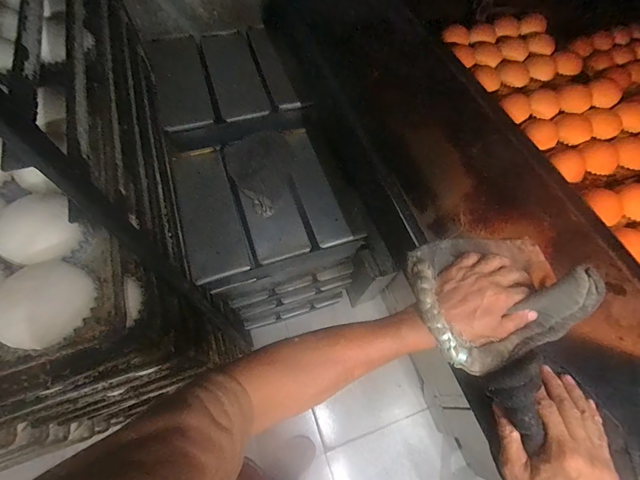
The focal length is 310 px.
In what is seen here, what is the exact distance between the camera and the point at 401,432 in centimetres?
114.7

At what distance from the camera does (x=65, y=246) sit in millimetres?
353

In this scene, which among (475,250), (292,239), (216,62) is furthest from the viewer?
(216,62)

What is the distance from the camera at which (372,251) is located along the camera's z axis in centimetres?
106.0

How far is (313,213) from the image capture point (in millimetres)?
762

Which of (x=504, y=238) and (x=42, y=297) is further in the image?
(x=504, y=238)

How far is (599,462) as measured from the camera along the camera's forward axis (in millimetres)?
282

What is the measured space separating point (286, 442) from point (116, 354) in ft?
2.796

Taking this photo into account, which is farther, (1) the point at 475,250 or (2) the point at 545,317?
(1) the point at 475,250

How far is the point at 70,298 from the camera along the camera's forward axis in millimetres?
316

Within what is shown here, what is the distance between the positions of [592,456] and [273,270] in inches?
24.55

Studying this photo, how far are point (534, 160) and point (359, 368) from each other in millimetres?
478

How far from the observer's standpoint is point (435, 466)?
1091mm

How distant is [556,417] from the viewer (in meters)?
0.307

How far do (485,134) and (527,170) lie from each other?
3.77 inches

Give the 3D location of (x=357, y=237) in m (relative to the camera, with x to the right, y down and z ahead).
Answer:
(0.092, -0.007, 0.752)

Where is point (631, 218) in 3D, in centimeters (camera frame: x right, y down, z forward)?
(68.4, -4.8, 67.6)

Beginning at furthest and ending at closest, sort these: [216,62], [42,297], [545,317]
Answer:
1. [216,62]
2. [545,317]
3. [42,297]

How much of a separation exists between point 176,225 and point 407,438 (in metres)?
1.101

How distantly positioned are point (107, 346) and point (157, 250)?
0.162 metres

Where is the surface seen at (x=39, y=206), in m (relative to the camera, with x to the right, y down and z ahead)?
(-0.323, -0.038, 0.354)

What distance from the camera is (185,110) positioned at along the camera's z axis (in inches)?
38.06

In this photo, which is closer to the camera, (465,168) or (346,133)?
(465,168)
